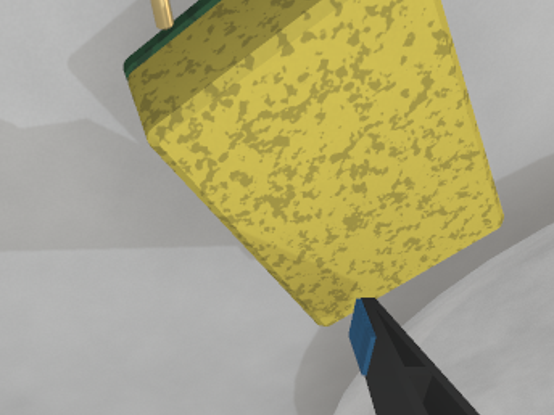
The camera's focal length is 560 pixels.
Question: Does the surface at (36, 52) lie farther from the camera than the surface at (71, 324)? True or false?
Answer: False

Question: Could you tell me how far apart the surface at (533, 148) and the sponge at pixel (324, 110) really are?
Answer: About 113 mm

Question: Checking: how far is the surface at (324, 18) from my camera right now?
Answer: About 104 mm

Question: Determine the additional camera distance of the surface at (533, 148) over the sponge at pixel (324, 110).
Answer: About 85 mm

